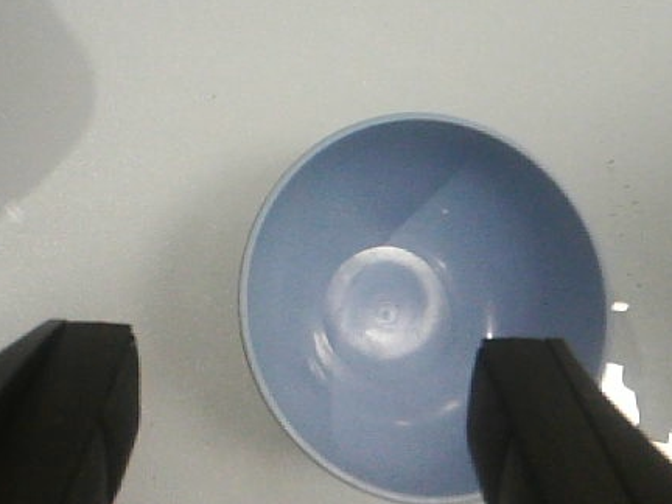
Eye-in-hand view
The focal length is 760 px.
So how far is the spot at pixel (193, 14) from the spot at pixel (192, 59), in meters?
0.022 m
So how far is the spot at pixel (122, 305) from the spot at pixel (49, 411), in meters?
0.239 m
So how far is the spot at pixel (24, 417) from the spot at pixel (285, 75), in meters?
0.273 m
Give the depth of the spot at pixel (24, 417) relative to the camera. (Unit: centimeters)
9.2 cm
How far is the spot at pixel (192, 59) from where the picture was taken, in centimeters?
34.4 cm
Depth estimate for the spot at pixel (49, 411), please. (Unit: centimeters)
9.3 cm
